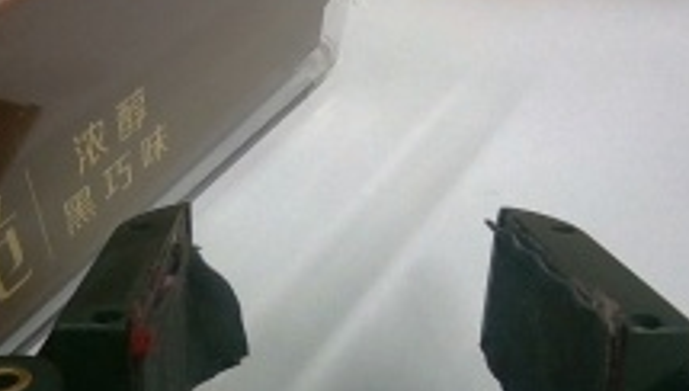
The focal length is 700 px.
[request] Would you say the spot at (261, 357) or the spot at (395, 129) is farther from the camera?
[reply] the spot at (395, 129)
[request] Give an estimate of the distance between the spot at (395, 129) and the spot at (597, 389).
[reply] around 4.2 inches
[request] Let me know the depth of the spot at (168, 49).
[reply] around 4.3 inches
[request] How far is the spot at (338, 78) from me, looking through this camera?
[reply] around 6.8 inches
[request] How far is the spot at (527, 229) from where the picture was taken?
[reply] around 3.3 inches
[request] Depth of the spot at (75, 338) from the viewer?
[reply] around 2.7 inches
[request] Say the depth of the spot at (597, 389).
[reply] around 2.5 inches
[request] What's the 3D distance the spot at (261, 357) to the spot at (338, 78)?
[reply] around 3.0 inches
